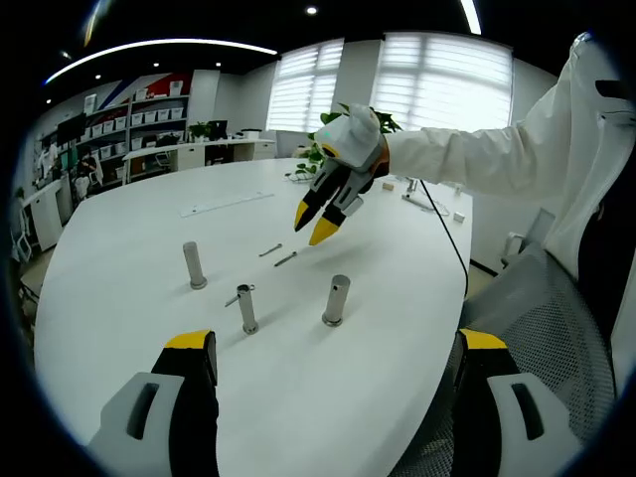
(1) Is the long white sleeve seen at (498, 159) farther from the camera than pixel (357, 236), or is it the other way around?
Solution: Pixel (357, 236)
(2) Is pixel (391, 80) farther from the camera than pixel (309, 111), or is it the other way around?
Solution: Pixel (309, 111)
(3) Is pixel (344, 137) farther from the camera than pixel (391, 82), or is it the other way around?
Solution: Pixel (391, 82)
